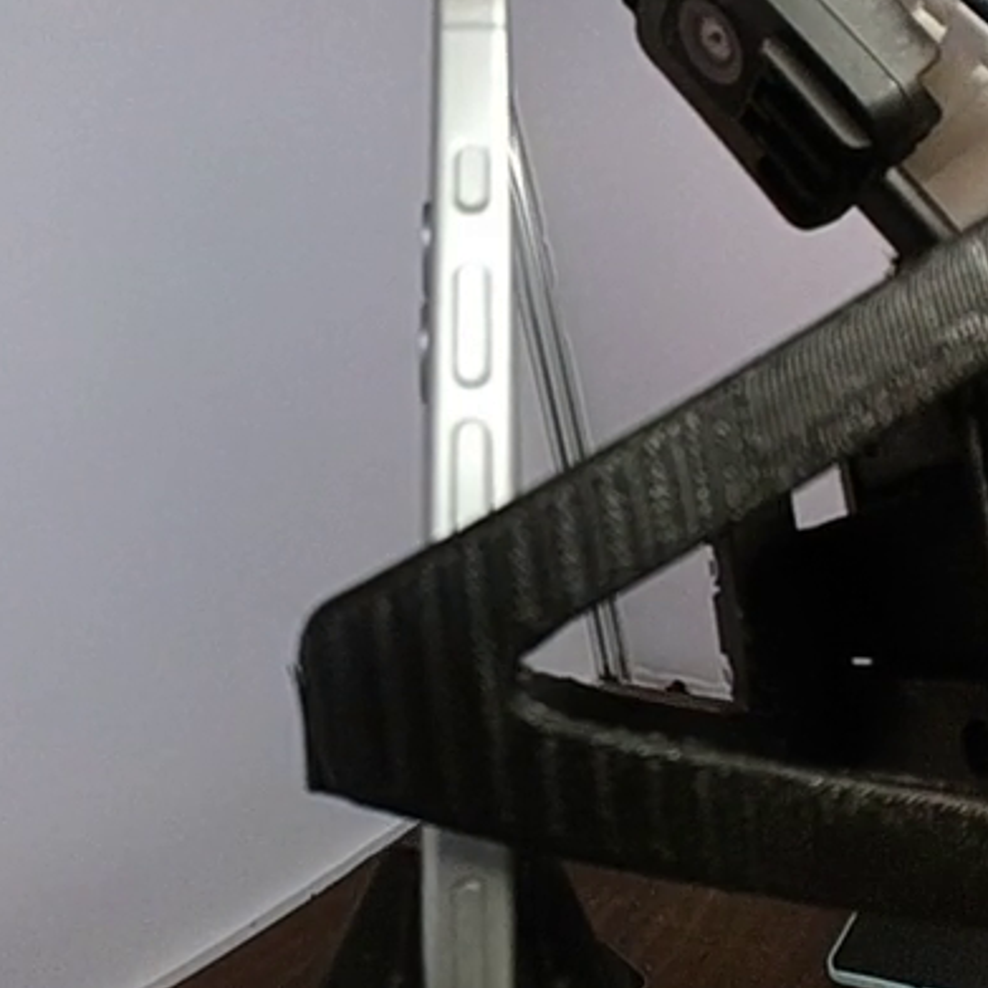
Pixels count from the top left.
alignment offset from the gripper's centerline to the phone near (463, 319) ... 0.1 cm to the left and 6.7 cm up
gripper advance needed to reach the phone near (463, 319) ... 0.7 cm
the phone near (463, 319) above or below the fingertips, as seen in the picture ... above
